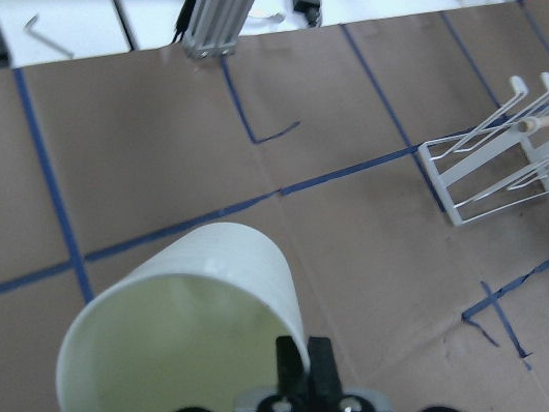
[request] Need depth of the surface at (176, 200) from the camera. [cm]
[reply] 60.0 centimetres.
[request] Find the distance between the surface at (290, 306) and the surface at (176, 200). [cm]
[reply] 46.0 centimetres.
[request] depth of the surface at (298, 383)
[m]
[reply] 0.129 metres.
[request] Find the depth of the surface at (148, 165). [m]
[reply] 0.606 metres.
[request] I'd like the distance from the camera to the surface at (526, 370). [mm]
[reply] 665 millimetres.
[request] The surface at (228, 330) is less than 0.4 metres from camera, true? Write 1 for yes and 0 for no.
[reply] 1
